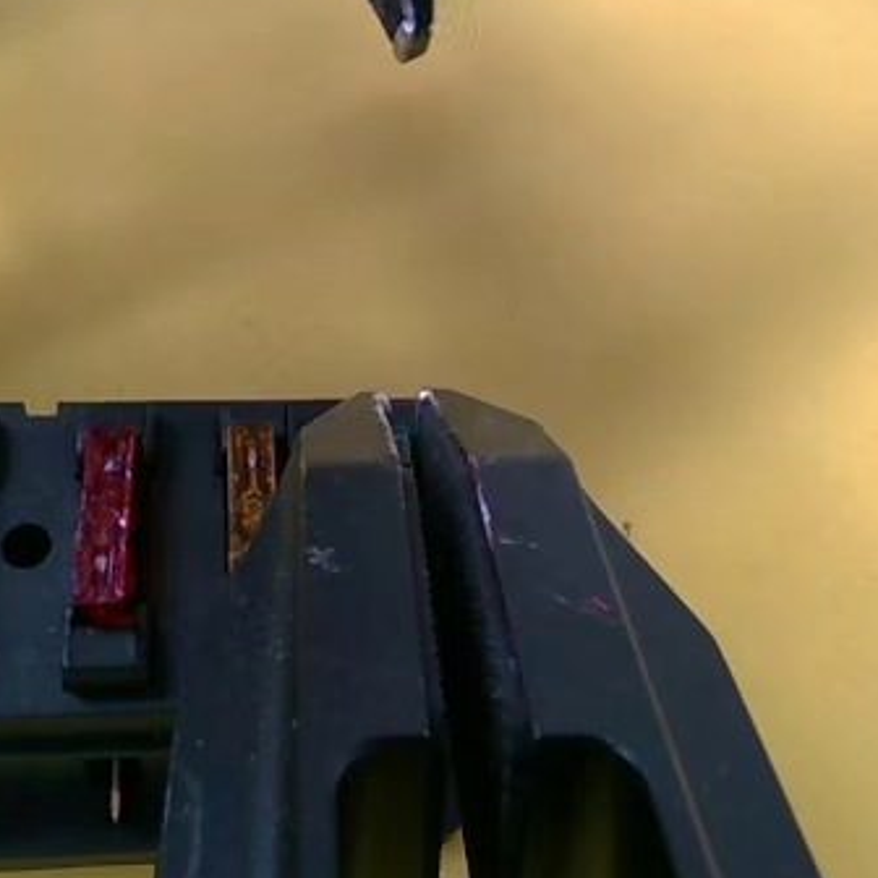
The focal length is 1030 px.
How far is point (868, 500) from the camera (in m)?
0.140
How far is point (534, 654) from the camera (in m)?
0.063
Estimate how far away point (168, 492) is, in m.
0.114
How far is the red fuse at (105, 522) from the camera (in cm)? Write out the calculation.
Physical size ≈ 2.1 cm
Opposite edges: (104, 625), (107, 429)
Size in the image = √((107 − 104)² + (625 − 429)²) = 196 px
Distance = focal length × physical size ÷ size in the image = 1030 × 2.1 ÷ 196 = 11.0 cm
